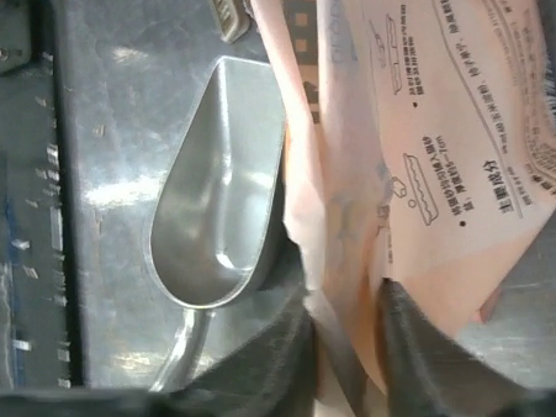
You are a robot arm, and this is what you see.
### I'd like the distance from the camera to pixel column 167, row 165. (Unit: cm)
approximately 37.5 centimetres

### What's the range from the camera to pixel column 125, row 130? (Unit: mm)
approximately 400 millimetres

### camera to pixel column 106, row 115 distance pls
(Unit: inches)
approximately 16.2 inches

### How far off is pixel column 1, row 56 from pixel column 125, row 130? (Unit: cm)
approximately 15.1 centimetres

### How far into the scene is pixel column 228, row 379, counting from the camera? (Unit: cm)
approximately 8.3 centimetres

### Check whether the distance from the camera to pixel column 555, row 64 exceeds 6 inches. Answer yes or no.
yes

